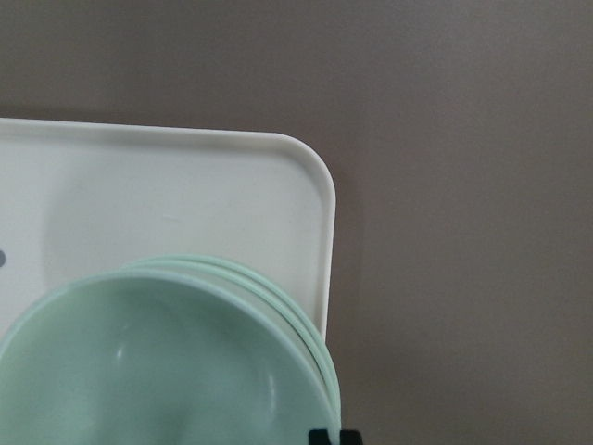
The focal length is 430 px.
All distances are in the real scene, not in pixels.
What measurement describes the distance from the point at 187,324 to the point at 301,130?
11.4 cm

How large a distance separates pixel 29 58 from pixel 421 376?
0.918ft

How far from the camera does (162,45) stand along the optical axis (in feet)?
0.75

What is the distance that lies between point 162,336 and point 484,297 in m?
0.17

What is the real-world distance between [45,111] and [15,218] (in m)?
0.06

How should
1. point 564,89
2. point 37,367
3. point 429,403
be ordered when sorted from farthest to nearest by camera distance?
point 429,403
point 564,89
point 37,367

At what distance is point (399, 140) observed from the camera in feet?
0.74

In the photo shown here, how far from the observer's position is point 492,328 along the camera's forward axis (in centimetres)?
23.2

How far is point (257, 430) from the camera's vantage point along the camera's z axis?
0.21 meters

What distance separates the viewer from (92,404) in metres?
0.20

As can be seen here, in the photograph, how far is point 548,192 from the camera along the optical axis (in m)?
0.22

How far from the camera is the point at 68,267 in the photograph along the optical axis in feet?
0.81

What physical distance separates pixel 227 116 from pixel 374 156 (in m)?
0.08

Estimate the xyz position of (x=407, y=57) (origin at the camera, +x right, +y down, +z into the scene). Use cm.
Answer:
(5.6, -8.4, 22.0)

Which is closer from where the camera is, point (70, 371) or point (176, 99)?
point (70, 371)

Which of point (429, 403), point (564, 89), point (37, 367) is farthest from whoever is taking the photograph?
point (429, 403)

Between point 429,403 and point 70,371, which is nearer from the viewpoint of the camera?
point 70,371

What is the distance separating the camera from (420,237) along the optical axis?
0.23 m

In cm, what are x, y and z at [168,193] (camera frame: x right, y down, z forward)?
(-7.2, -1.5, 23.7)

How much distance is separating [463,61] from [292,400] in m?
0.19

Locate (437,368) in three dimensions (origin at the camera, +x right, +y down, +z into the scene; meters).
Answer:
(0.077, 0.081, 0.236)

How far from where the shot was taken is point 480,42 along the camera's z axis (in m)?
0.22
